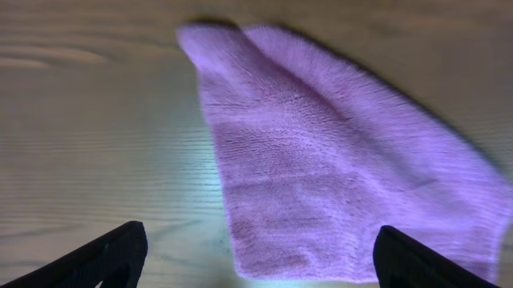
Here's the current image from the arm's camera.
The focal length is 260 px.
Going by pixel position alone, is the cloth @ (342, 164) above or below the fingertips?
above
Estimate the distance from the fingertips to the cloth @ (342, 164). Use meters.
0.19 m
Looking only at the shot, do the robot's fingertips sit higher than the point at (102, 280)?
yes
